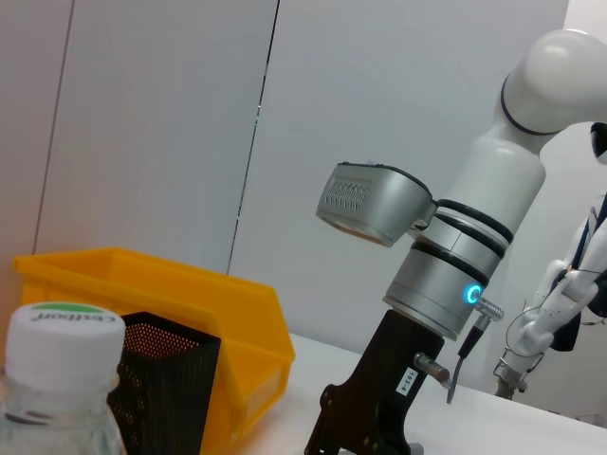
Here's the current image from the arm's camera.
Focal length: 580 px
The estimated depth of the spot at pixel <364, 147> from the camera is 834 mm.
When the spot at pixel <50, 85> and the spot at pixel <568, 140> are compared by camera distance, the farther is the spot at pixel <568, 140>.
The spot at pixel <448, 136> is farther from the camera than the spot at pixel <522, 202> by 354 mm.
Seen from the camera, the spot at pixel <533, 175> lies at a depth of 442 mm.
